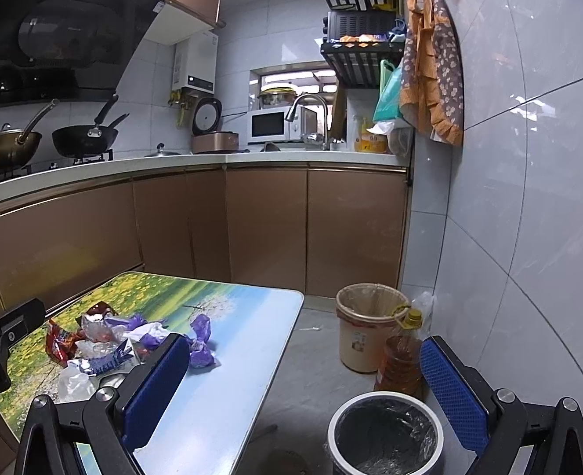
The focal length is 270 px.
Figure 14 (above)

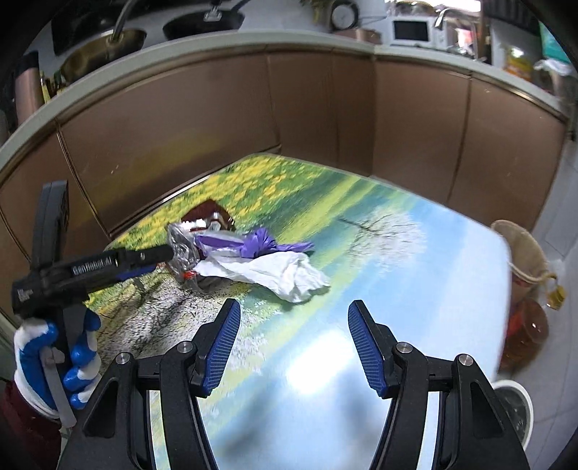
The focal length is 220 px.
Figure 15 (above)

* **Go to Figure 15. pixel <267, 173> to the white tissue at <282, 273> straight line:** 280 mm.
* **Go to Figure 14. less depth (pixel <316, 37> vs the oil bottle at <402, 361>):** The oil bottle at <402, 361>.
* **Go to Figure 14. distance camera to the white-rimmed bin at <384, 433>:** 518 mm.
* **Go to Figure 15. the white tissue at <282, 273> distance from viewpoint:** 219 mm.
